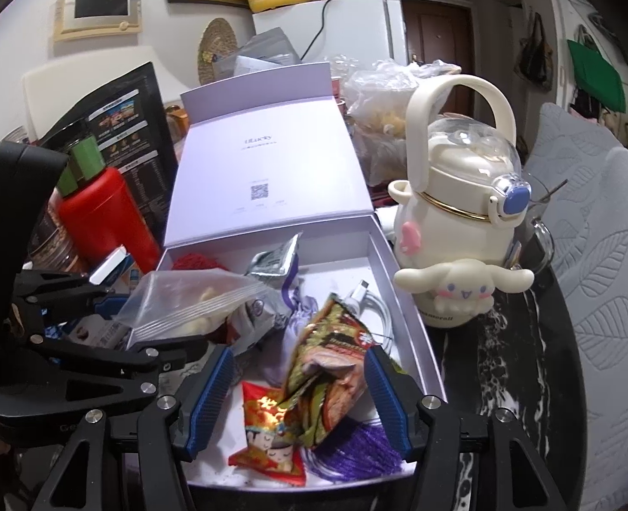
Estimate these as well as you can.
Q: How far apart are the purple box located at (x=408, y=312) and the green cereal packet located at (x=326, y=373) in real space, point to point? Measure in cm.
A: approx 8.3 centimetres
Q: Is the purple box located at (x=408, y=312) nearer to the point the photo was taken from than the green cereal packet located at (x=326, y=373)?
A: no
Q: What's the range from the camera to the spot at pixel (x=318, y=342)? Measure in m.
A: 0.146 metres or so.
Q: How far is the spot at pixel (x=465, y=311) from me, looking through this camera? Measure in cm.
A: Its depth is about 15.5 centimetres.
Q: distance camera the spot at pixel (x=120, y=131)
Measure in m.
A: Maybe 0.269 metres.
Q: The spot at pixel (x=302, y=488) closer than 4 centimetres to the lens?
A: no
